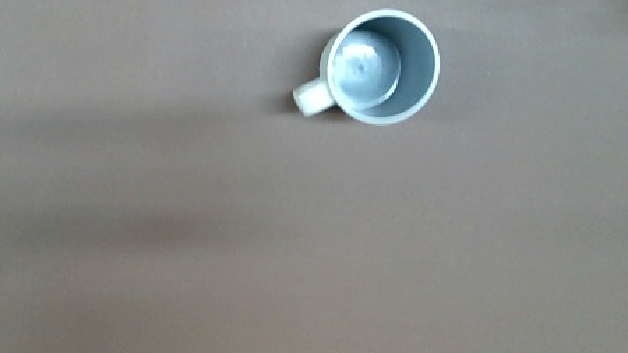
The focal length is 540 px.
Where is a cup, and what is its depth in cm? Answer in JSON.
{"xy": [380, 66], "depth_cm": 48.1}
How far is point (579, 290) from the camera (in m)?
0.528
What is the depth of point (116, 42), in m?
0.489
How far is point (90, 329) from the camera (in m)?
0.555
